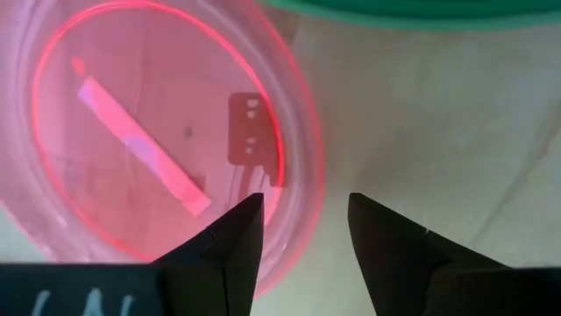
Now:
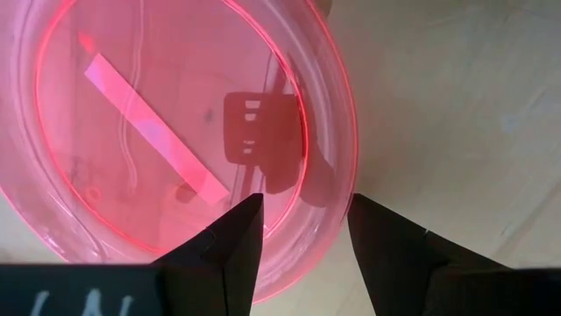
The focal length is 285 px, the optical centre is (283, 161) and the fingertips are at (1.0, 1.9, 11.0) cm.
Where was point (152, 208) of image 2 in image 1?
[137, 218]
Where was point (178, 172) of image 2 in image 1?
[164, 184]
